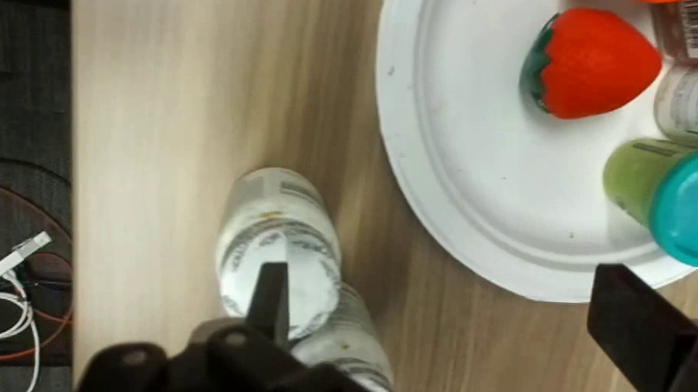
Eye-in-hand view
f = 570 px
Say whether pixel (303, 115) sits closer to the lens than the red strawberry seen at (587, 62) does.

no

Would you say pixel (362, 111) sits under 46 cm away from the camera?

yes

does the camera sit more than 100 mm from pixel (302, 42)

yes

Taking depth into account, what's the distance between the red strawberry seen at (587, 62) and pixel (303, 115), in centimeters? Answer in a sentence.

The vector from the red strawberry seen at (587, 62) to pixel (303, 115) has a length of 11.8 cm.

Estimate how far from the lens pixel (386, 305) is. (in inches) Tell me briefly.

Looking through the camera, pixel (386, 305) is about 11.2 in away.

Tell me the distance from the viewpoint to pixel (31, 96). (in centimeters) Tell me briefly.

The range from the camera to pixel (31, 96) is 122.3 cm.

